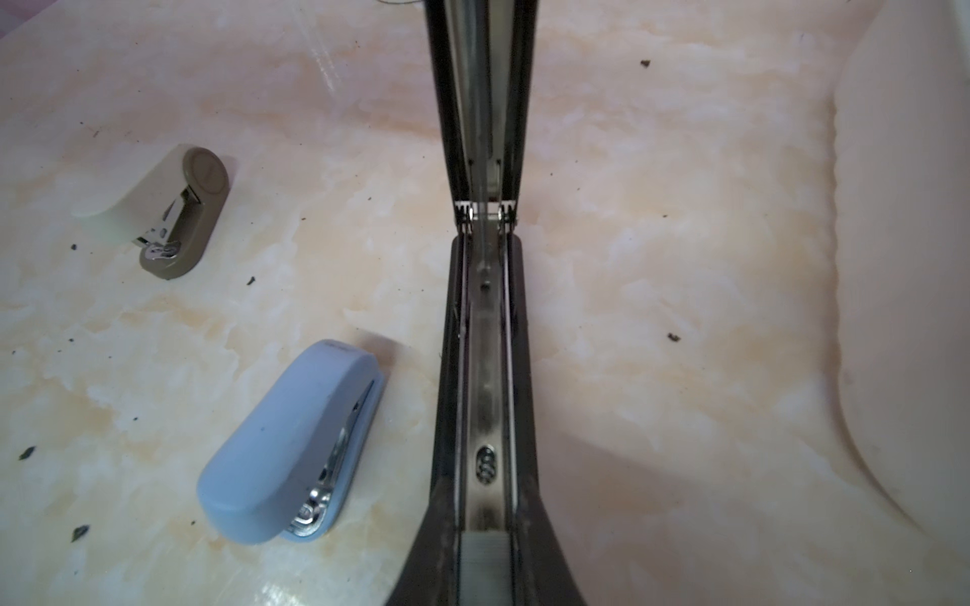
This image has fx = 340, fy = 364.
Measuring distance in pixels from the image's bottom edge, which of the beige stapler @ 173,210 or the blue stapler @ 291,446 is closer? the blue stapler
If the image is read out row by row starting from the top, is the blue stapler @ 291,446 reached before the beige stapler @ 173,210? no
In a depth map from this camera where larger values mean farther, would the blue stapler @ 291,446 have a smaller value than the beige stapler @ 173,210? yes
